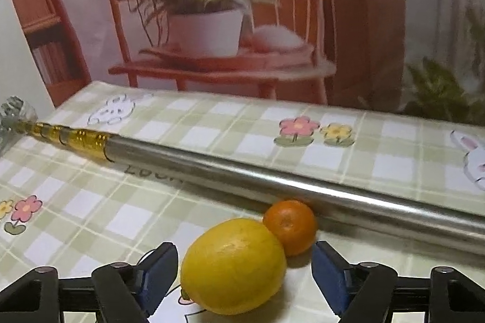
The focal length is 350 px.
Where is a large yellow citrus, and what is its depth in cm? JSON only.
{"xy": [233, 268], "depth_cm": 18.3}
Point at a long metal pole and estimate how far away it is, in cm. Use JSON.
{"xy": [389, 215], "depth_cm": 21.8}
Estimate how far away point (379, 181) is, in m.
0.276
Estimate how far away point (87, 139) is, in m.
0.363
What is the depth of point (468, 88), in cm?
46.0
